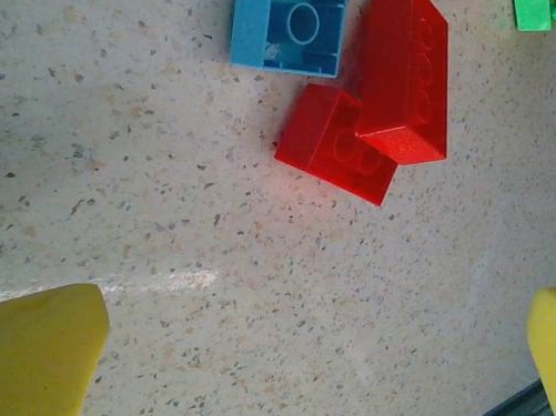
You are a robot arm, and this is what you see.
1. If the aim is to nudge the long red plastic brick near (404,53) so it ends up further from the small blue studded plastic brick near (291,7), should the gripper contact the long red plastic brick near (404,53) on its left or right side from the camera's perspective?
left
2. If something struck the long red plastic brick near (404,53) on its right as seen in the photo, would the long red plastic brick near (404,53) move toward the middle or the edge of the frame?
the middle
